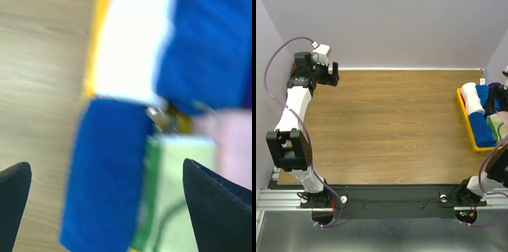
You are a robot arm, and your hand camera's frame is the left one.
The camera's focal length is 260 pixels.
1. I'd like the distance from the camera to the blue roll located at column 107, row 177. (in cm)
26.6
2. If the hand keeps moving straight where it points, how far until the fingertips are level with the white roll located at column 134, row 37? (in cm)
15.4
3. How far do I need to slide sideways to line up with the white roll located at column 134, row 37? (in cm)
right 2.4
